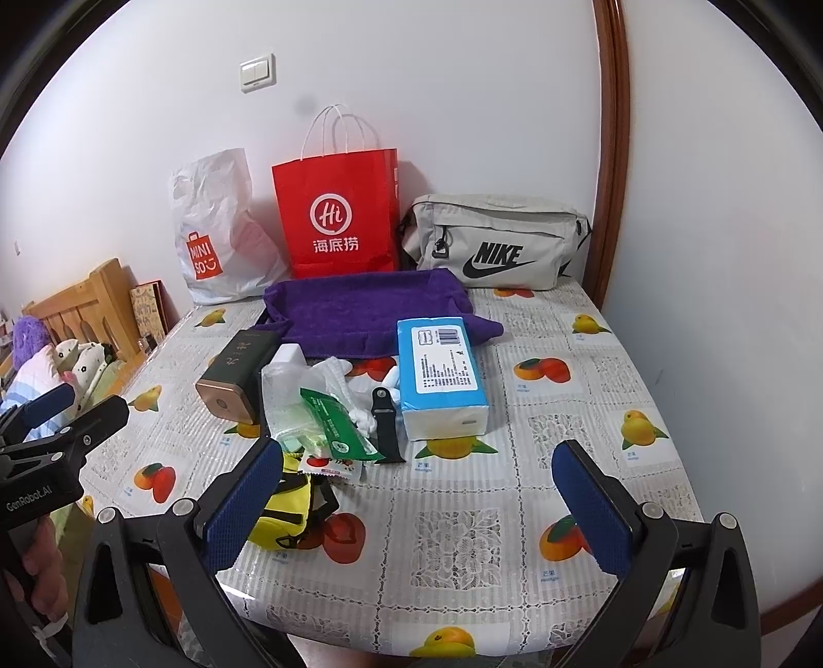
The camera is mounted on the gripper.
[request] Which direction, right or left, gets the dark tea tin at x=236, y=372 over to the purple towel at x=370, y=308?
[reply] Right
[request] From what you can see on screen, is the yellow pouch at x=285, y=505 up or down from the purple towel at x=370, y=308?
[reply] Down
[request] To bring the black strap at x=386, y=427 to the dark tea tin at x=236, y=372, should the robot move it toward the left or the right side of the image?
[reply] Left
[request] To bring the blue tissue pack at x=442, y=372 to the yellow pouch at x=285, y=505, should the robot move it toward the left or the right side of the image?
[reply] Left
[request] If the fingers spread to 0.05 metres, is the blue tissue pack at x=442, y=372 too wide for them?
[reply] Yes
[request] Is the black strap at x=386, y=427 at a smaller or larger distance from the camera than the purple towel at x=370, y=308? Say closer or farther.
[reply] Closer
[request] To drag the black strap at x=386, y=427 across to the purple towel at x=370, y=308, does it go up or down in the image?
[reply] Up
